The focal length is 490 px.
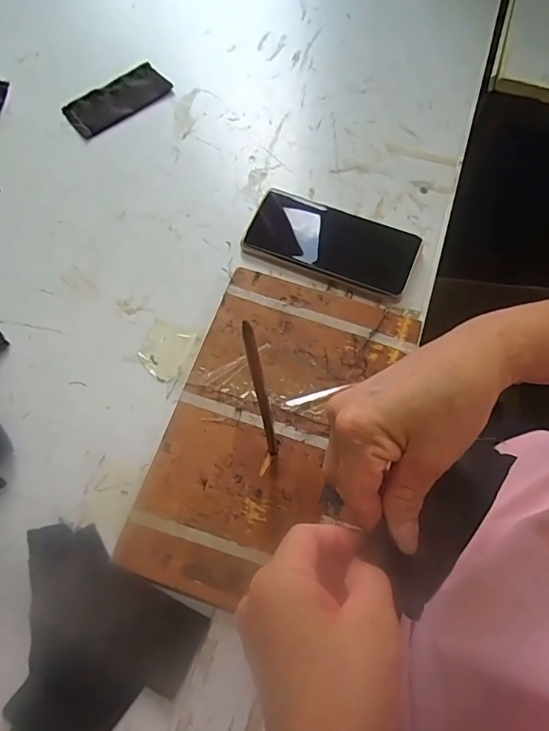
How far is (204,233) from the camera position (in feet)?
1.605

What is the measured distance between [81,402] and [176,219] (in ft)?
0.674

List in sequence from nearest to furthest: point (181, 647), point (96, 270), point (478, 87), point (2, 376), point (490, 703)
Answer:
point (490, 703), point (181, 647), point (2, 376), point (96, 270), point (478, 87)

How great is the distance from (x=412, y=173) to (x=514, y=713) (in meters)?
0.466

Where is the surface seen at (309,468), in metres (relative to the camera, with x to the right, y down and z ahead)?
(0.028, 0.083, 0.393)

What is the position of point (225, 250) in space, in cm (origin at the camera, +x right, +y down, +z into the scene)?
(-4.8, -11.2, 48.1)

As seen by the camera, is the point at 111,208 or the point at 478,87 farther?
the point at 478,87

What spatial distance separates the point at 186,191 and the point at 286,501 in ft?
1.074

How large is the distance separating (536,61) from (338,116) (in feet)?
0.780

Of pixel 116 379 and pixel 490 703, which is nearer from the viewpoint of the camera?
pixel 490 703

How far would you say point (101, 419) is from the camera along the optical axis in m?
0.418

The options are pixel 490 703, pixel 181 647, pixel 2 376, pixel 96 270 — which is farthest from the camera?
pixel 96 270

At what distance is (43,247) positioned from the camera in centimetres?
48.4

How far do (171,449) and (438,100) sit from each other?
47.7cm

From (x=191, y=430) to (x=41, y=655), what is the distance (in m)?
0.191

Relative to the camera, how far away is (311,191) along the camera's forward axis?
51.0 cm

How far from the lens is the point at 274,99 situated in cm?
55.6

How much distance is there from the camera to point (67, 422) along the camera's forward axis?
0.415 metres

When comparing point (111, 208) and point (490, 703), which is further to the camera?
point (111, 208)

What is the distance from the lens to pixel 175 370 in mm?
433

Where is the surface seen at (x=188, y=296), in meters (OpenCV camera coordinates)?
(-0.081, -0.065, 0.462)

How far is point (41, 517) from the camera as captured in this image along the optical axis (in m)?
0.388

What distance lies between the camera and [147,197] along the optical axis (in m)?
0.501
